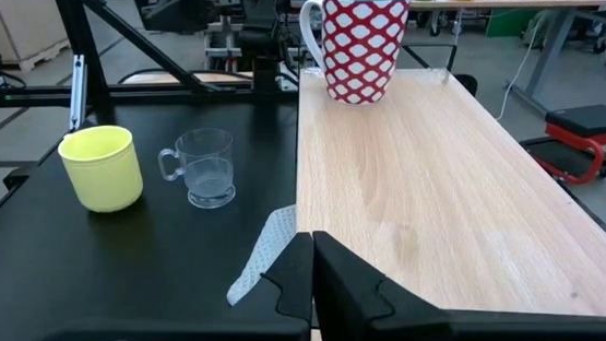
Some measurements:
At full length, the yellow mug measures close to 12cm.
